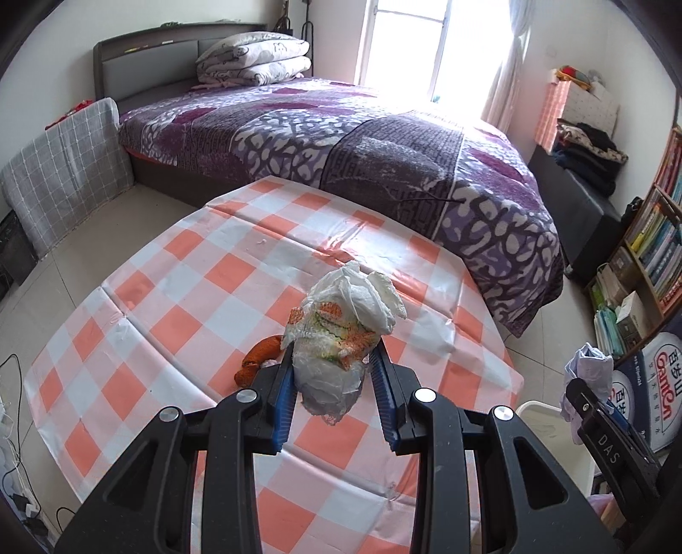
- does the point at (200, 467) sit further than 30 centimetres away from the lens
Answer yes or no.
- no
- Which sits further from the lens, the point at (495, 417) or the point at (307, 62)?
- the point at (307, 62)
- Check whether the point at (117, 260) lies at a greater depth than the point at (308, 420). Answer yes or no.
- yes
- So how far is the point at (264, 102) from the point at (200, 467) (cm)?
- 104.1 centimetres
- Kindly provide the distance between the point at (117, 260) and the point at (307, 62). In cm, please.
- 181.1 centimetres
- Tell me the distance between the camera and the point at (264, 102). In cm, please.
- 78.1 centimetres
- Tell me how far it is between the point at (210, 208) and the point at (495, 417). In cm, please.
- 50.8 centimetres
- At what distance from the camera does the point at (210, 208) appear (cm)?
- 44.1 centimetres
